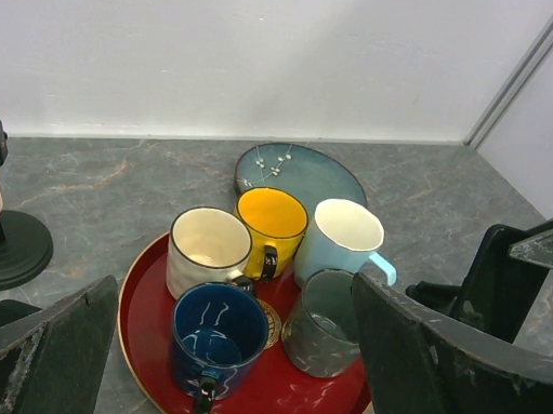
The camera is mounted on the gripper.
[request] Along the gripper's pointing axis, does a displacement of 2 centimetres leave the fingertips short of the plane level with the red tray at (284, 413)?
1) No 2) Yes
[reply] 2
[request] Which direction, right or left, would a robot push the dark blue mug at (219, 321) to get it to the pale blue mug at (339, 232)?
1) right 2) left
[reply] 1
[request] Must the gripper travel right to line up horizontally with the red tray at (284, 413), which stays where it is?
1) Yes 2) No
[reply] 1
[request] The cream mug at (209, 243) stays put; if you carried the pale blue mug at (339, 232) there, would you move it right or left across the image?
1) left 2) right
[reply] 1
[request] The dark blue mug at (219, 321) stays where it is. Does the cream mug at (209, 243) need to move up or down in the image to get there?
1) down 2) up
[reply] 1
